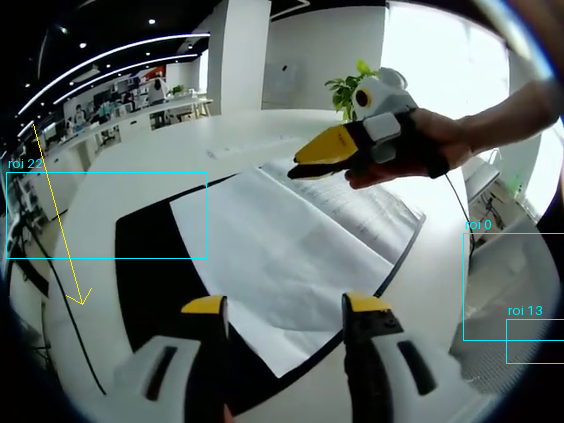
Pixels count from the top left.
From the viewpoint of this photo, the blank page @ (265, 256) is 0.207 m away.
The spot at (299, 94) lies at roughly 2.764 m from the camera.
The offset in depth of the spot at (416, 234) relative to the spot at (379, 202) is -0.046 m.
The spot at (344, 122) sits 0.976 m from the camera.
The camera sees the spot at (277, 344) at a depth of 0.131 m.
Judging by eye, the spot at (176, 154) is 0.436 m from the camera.
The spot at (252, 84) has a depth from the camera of 2.399 m.
